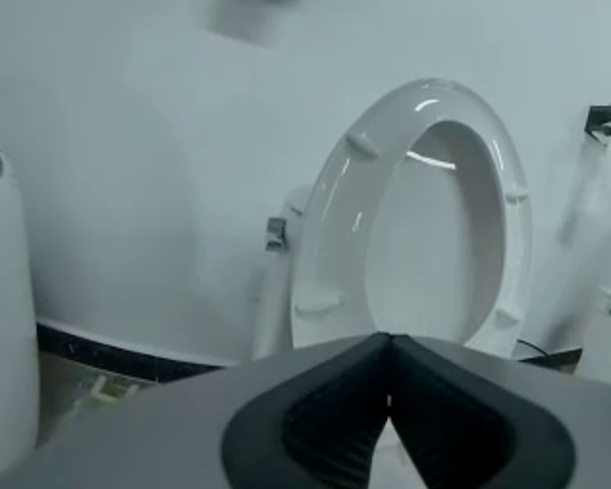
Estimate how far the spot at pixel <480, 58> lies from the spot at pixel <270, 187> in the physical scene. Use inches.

~23.9 in

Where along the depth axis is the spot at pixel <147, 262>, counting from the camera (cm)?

~65.6 cm

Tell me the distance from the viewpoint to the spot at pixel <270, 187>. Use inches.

~24.4 in

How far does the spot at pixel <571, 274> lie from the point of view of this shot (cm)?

~83.3 cm

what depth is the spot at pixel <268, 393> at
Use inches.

~2.9 in

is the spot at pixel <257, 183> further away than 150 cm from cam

no

